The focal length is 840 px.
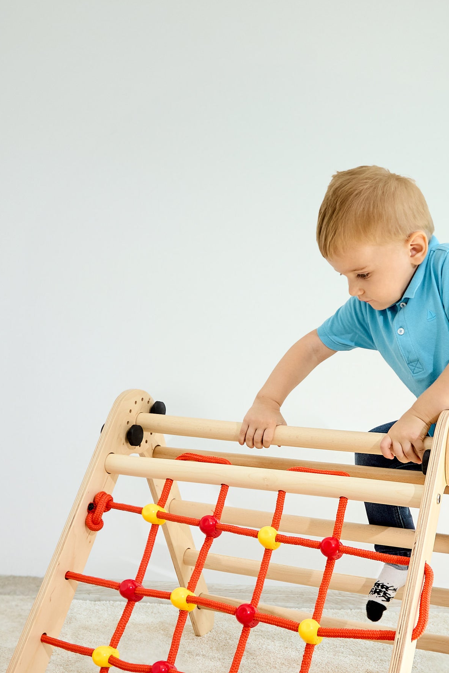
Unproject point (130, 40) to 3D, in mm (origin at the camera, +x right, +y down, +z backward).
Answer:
(-226, -724, -2189)

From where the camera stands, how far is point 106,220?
7.14 ft

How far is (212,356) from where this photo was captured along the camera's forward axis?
2.14m

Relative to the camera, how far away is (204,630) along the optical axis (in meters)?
1.77

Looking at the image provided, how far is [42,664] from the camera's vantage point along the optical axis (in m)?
1.25

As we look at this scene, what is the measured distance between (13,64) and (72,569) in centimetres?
139

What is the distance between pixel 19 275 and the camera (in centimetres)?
218

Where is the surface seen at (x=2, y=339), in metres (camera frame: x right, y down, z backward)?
(-0.55, 0.01, -2.18)

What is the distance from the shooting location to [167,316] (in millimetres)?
2156

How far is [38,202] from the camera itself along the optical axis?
219cm

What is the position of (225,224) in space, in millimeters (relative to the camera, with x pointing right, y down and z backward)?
(7, -278, -2161)

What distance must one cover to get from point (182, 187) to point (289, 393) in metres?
0.73

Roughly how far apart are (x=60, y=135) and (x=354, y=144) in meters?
0.73

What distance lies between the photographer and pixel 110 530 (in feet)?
7.06

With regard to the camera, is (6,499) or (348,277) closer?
(348,277)

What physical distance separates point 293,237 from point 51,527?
3.15ft

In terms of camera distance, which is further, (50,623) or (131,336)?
(131,336)

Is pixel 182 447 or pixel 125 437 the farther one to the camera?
pixel 182 447

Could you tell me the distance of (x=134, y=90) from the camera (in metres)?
2.18

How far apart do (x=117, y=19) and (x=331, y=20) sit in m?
0.53

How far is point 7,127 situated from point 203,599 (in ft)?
4.60
